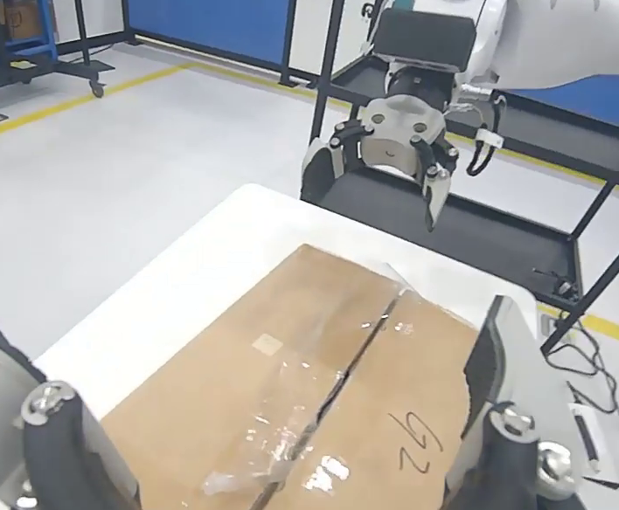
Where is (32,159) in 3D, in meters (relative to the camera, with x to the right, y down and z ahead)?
(-1.312, -0.458, 1.917)

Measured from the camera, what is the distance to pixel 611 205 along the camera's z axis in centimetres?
244.6

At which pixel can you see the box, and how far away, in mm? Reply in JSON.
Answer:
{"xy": [399, 357], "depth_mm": 355}

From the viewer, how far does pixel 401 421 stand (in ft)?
1.012

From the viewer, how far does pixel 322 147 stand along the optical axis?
379 mm

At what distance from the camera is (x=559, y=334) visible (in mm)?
1090

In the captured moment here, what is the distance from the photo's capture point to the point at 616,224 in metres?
2.279

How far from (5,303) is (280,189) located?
1259 mm

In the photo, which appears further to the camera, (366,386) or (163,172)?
(163,172)

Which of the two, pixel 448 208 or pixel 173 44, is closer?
pixel 448 208

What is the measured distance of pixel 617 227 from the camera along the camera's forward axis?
2.251 meters

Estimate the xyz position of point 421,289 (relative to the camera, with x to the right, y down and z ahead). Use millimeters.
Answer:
(188, 58, 710)

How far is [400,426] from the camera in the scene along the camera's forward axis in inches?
12.01

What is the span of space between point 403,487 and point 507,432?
224 mm

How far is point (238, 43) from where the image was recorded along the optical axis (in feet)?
10.486

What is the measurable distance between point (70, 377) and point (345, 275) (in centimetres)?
32.5

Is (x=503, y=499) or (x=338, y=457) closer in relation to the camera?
(x=503, y=499)

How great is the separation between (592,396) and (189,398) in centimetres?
149.6
